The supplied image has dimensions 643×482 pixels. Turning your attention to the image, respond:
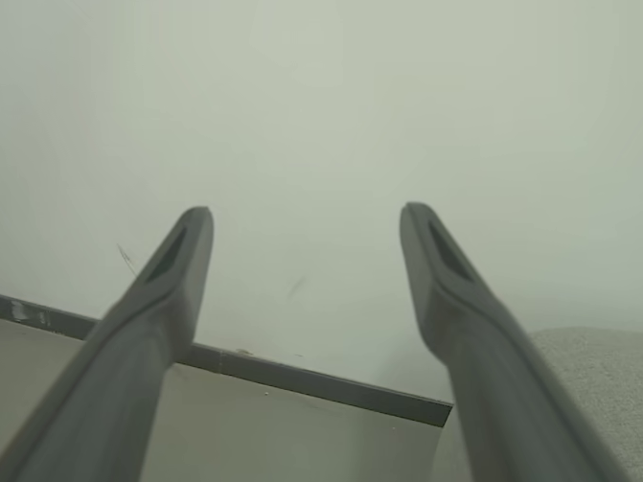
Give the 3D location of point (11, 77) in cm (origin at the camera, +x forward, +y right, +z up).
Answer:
(63.6, -44.0, 23.4)

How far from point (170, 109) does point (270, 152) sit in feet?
0.49

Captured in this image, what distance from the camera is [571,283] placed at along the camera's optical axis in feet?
2.12

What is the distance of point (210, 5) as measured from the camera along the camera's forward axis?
55.8cm

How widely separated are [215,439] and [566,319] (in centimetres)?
52.8

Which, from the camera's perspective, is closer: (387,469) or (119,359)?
(119,359)

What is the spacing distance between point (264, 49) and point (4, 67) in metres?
0.39

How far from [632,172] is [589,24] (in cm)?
17.6

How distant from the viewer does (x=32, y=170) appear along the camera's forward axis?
697 millimetres

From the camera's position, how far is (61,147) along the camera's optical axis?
26.49 inches

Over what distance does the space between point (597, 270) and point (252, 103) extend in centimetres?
49.2

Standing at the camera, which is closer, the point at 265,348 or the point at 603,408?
the point at 603,408

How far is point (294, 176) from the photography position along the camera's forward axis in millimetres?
639

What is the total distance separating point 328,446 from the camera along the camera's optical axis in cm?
72.1

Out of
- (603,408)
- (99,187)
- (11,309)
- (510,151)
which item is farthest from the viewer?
(11,309)

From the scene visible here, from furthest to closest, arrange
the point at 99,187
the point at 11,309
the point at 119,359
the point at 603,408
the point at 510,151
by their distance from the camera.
the point at 11,309 > the point at 99,187 > the point at 510,151 > the point at 603,408 > the point at 119,359

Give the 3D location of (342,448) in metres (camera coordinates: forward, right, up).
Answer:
(0.719, 0.032, -0.315)

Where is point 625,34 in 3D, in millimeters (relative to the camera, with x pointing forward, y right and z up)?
(505, 313, 214)

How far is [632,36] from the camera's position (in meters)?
0.51

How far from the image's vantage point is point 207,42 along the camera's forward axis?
578 millimetres

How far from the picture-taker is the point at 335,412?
78.1 cm

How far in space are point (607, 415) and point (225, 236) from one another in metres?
0.50
